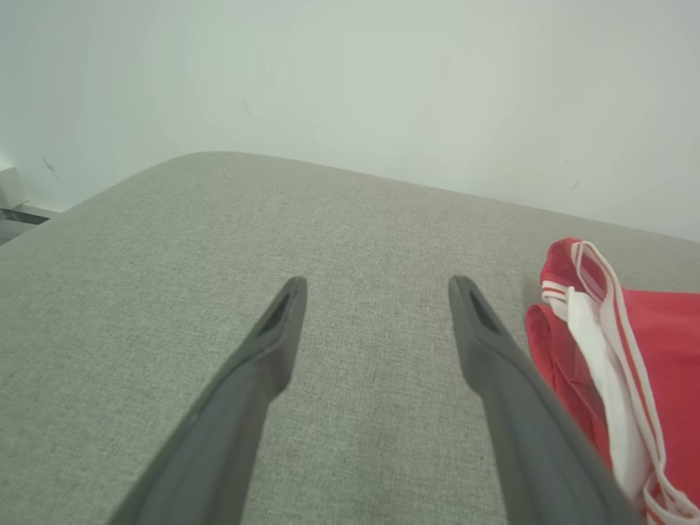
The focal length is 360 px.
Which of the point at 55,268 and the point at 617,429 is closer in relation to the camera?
the point at 617,429

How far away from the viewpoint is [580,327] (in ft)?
0.626

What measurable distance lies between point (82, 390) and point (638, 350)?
0.295 m

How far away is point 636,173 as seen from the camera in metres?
0.558

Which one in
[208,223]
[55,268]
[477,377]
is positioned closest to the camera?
[477,377]

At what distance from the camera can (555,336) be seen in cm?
20.9

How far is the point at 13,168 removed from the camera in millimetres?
805

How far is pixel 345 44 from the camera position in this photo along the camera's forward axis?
561 millimetres

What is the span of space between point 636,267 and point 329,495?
35.6 centimetres

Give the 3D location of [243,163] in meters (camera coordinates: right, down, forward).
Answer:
(-0.135, -0.126, 0.463)

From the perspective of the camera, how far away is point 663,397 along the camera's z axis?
0.554ft

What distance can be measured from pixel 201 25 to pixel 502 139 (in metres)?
0.529

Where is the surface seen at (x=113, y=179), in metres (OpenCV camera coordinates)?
(-0.501, -0.177, 0.771)

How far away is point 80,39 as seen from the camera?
2.080ft

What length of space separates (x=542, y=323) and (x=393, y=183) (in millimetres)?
276

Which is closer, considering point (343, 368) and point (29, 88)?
point (343, 368)

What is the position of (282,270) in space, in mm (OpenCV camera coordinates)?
(-51, 6, 271)

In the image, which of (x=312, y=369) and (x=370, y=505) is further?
(x=312, y=369)

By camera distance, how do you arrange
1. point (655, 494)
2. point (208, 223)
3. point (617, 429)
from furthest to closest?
point (208, 223) → point (617, 429) → point (655, 494)

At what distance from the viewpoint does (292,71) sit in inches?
23.47

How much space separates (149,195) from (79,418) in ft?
0.833

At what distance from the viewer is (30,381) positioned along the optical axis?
0.621 feet

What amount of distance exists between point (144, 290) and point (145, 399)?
0.286 feet
